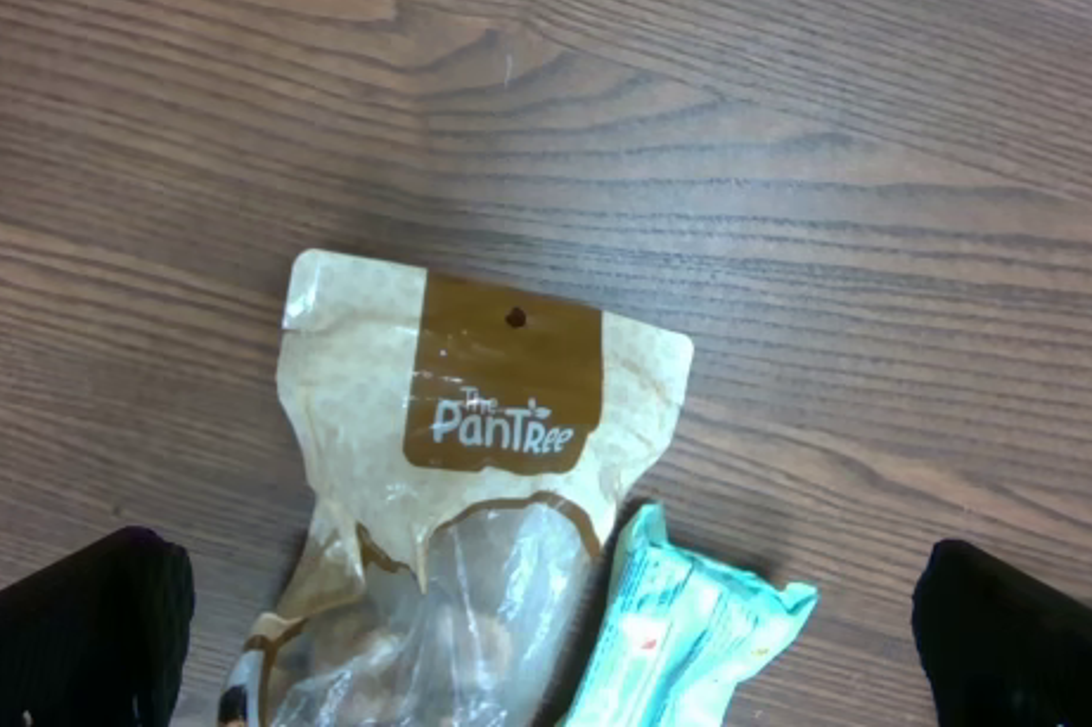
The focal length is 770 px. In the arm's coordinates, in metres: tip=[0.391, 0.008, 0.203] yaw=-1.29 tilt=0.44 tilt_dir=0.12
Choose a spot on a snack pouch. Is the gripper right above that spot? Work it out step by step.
Snack pouch: at (482, 396)
Where the gripper would land: (506, 396)
Error right in the picture ≈ -0.008 m
Error up in the picture ≈ 0.000 m
Picture right, in the arm's axes = (cos(yaw), sin(yaw)) = (cos(-1.29), sin(-1.29)) = (0.277, -0.961)
Picture up, in the arm's axes = (-sin(yaw), cos(yaw)) = (0.961, 0.277)
Move = error right × picture right + error up × picture up = -0.008 × (0.277, -0.961) + 0.000 × (0.961, 0.277) = (-0.002, 0.008) m
New position = tip + move = (0.391, 0.008) + (-0.002, 0.008) = (0.389, 0.016) m
Length of the move = √((-0.002)² + 0.008²) = 0.008 m
Lined up (within 0.02 m)? 0.008 < 0.02, so yes
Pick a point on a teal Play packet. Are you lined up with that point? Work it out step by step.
Teal Play packet: at (702, 621)
Where the gripper would land: (506, 396)
Error right in the picture ≈ 0.071 m
Error up in the picture ≈ -0.084 m
Picture right, in the arm's axes = (cos(yaw), sin(yaw)) = (cos(-1.29), sin(-1.29)) = (0.277, -0.961)
Picture up, in the arm's axes = (-sin(yaw), cos(yaw)) = (0.961, 0.277)
Move = error right × picture right + error up × picture up = 0.071 × (0.277, -0.961) + (-0.084) × (0.961, 0.277) = (-0.061, -0.091) m
New position = tip + move = (0.391, 0.008) + (-0.061, -0.091) = (0.330, -0.083) m
Length of the move = √((-0.061)² + (-0.091)²) = 0.110 m
Lined up (within 0.02 m)? 0.110 ≥ 0.02, so no
